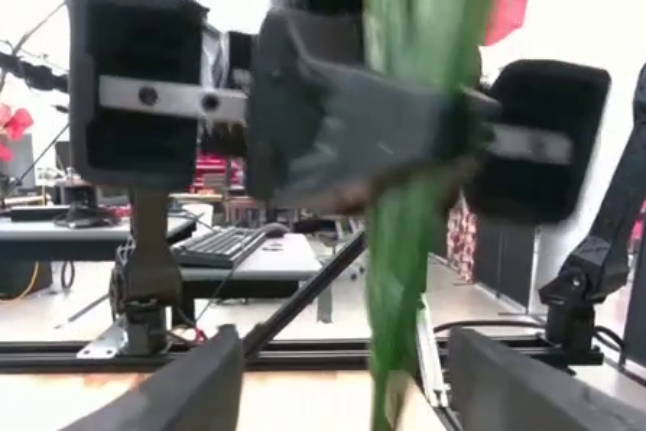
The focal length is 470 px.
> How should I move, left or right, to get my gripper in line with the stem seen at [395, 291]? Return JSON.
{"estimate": "right"}
